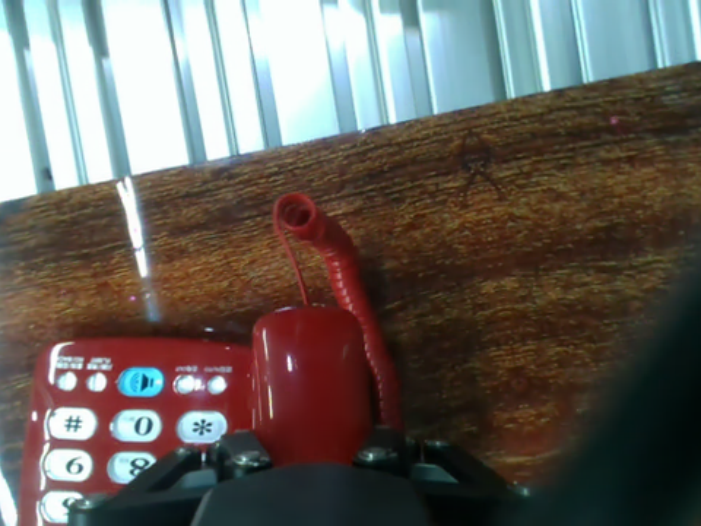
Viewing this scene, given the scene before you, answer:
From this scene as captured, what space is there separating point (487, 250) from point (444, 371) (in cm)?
6.7

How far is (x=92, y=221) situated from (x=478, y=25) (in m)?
0.22

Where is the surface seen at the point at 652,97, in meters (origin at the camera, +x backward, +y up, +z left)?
(-0.342, 0.084, -0.153)

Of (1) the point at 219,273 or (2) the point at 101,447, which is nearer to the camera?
(2) the point at 101,447

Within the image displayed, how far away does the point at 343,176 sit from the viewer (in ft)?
1.11

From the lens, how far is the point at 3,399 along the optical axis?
1.111ft

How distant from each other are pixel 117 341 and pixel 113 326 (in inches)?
0.93

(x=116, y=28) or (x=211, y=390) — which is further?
(x=116, y=28)

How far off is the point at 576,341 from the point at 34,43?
1.042 ft

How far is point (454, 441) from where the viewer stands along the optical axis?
0.34 m

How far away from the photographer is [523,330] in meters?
0.34

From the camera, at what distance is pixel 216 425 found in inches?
12.15

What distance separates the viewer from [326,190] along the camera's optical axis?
339mm

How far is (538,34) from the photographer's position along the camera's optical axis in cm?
34.1

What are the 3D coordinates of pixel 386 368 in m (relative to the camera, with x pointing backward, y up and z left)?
(-0.336, -0.054, -0.018)

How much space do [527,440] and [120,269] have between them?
22.9 centimetres

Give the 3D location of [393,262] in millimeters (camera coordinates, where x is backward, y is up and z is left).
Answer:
(-342, 0, -22)

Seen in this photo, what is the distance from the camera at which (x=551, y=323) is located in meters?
0.34

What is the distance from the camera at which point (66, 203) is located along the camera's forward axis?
0.34 m

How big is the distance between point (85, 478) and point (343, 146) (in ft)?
0.66
